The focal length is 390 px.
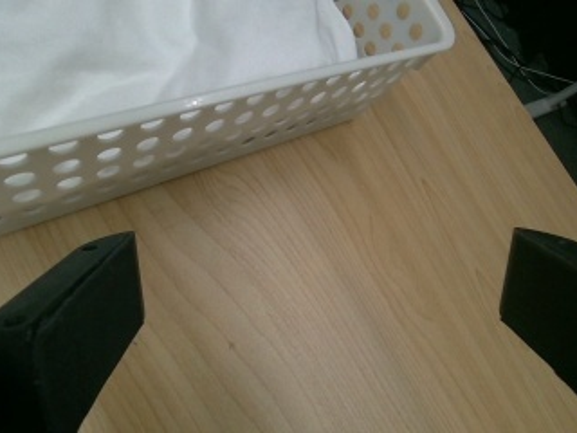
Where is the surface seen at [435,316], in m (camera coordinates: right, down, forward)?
(0.096, 0.065, 0.255)

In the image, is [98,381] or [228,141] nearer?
[98,381]

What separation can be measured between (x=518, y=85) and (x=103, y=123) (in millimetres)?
2001

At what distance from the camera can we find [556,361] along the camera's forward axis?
0.078m

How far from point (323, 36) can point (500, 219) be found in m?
0.210

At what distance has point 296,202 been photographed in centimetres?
23.8

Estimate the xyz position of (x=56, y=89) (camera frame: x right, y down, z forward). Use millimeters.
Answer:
(-92, -50, 153)

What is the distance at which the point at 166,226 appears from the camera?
20.0 centimetres

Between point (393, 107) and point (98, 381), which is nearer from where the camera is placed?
point (98, 381)

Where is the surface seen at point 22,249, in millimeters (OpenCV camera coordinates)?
(-117, 15, 169)

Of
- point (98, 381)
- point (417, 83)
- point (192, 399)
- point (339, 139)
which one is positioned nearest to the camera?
point (98, 381)

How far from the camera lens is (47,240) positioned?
0.174 meters

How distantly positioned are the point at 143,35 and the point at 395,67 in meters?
0.127

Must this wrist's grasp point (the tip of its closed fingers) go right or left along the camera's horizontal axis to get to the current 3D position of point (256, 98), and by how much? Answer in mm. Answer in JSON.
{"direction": "left", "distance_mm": 21}

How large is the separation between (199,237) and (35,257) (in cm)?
7.4

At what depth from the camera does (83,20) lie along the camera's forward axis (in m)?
0.160

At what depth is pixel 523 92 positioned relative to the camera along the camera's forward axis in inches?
67.46

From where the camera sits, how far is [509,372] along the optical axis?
267mm

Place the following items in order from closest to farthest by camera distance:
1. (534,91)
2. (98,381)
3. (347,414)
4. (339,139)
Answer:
1. (98,381)
2. (347,414)
3. (339,139)
4. (534,91)

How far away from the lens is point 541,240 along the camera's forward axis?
8.1 centimetres

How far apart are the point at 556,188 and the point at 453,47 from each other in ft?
0.535

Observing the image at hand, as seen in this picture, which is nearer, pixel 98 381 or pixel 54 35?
pixel 98 381

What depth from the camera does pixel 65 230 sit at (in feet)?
0.587

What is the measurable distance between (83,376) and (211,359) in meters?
0.130

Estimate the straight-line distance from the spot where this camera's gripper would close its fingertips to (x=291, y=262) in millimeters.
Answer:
112

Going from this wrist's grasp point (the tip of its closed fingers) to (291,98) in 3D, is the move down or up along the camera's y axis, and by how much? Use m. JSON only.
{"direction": "up", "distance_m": 0.062}

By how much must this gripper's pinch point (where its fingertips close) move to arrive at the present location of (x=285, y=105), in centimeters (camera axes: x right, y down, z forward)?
(-0.9, -6.0, 7.1)
